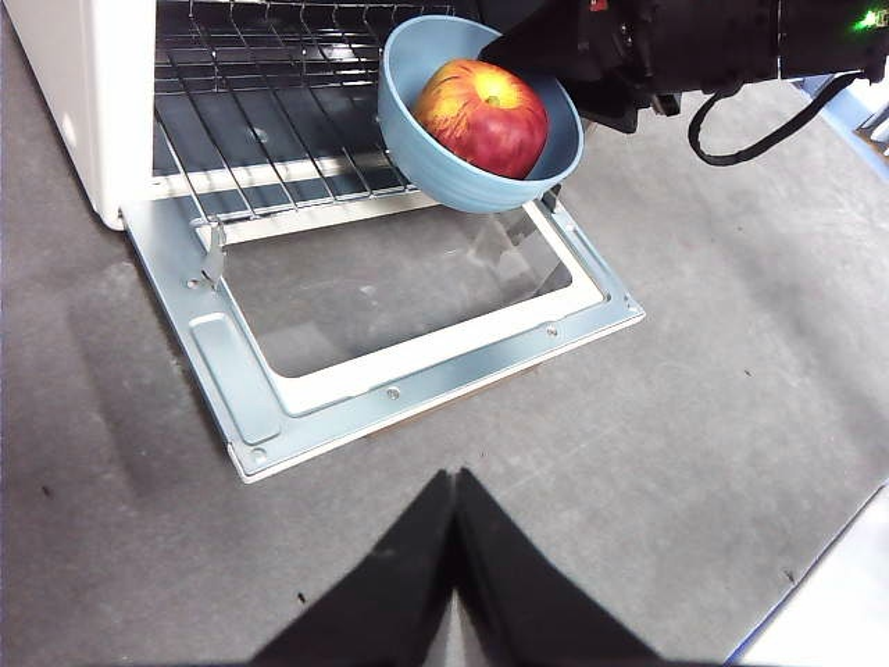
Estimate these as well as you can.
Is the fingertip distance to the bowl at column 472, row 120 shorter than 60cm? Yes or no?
Yes.

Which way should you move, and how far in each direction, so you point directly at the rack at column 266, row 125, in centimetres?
left: 12.4, then up: 5.4

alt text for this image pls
A robot gripper holds a blue bowl with a red and yellow apple in it by a toaster oven.

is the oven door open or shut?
The oven door is open, folded down flat.

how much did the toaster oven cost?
can't tell from the photo

